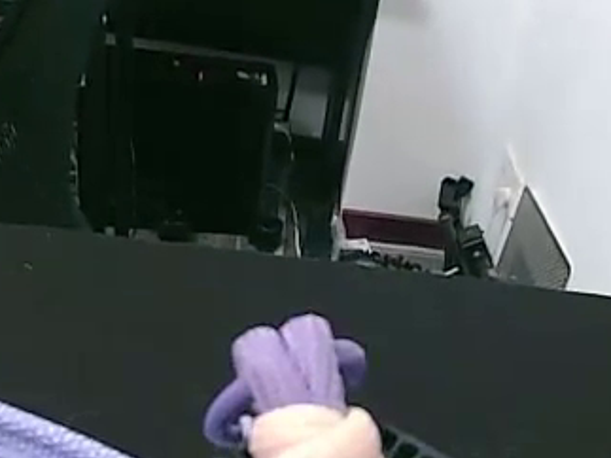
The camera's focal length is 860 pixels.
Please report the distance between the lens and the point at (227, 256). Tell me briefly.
48.5 centimetres from the camera.
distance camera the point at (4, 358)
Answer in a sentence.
It's 40.5 centimetres away.
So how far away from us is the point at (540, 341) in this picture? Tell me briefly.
About 46.1 centimetres from the camera.
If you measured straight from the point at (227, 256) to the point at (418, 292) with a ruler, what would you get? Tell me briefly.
Somewhere around 11.0 centimetres.
